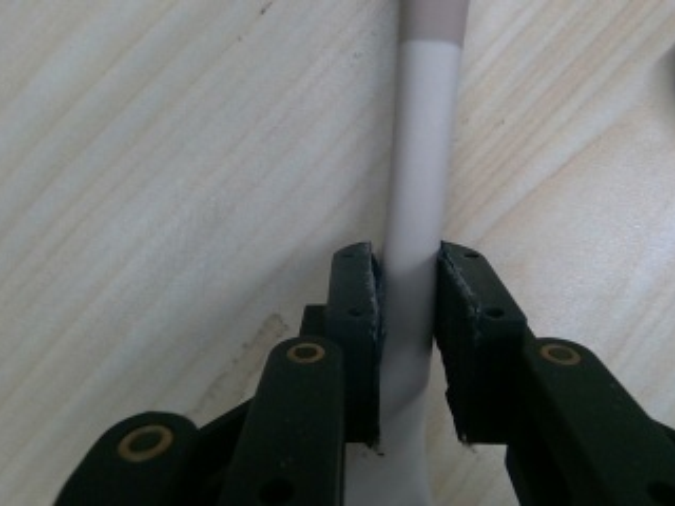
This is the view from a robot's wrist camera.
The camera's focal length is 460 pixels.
**Question:** Estimate the distance from the camera to the surface at (665, 43). (in mm) Answer in a sentence.
**Answer:** Looking through the camera, the surface at (665, 43) is about 112mm away.

**Question:** Estimate the real-world distance between the surface at (24, 218) and the surface at (30, 95). (in mm) Answer in a sentence.
**Answer:** Taking depth into account, the surface at (24, 218) and the surface at (30, 95) are 32mm apart.

**Question:** Please estimate how far the surface at (271, 283) lies from the surface at (218, 138). (in mm) Tell me briefly.
**Answer:** Straight-line distance, the surface at (271, 283) to the surface at (218, 138): 40mm.

**Question:** What depth does the camera see the surface at (271, 283) at (mm)? Answer in a sentence.
**Answer:** The picture puts the surface at (271, 283) at a depth of 118mm.

**Question:** Are the camera and the surface at (24, 218) separated by more than 170mm? True or false?
**Answer:** False

**Question:** What distance is the surface at (494, 224) from the camera at (mm)? Answer in a sentence.
**Answer:** The surface at (494, 224) lies at roughly 114mm from the camera.

**Question:** Depth to the surface at (218, 138), please. (in mm) Answer in a sentence.
**Answer:** The distance between the lens and the surface at (218, 138) is 120mm.

